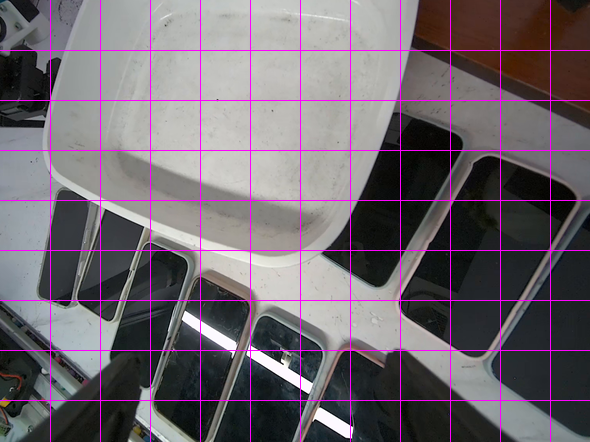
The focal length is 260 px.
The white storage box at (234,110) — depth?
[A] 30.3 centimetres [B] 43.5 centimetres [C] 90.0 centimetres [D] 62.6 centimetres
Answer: [A]
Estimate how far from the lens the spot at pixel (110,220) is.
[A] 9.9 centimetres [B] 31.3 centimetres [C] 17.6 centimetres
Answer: [B]
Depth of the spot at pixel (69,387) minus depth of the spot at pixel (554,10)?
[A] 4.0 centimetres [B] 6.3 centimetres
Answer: [B]
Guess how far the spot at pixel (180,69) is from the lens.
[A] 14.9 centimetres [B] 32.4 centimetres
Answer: [B]
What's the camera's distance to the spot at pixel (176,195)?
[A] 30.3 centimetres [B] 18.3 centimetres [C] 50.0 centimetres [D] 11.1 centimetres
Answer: [A]
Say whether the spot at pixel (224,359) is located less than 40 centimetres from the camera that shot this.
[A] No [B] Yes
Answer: [B]
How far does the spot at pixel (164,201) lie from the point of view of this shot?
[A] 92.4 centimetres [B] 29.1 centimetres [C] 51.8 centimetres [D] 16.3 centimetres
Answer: [B]
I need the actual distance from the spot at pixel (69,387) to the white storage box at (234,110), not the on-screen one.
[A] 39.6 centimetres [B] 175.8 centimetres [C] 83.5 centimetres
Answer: [A]
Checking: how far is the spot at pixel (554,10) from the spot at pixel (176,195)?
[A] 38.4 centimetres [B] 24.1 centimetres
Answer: [A]
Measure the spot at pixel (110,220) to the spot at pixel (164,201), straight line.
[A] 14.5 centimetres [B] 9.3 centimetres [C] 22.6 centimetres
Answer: [B]
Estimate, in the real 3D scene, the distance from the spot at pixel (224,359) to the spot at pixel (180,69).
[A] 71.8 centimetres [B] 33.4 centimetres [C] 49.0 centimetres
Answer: [B]
